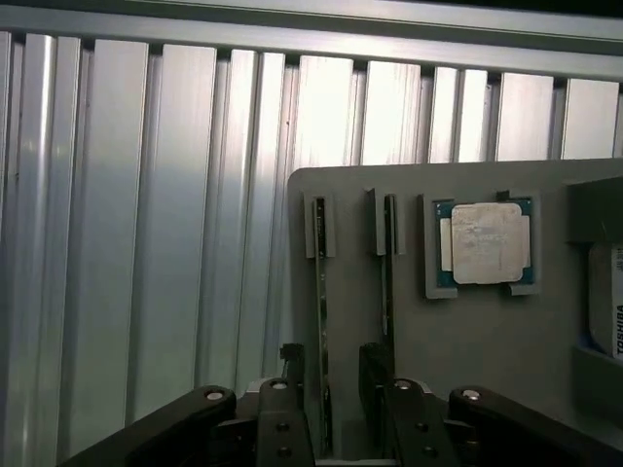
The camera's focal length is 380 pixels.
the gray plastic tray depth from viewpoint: 220 mm.
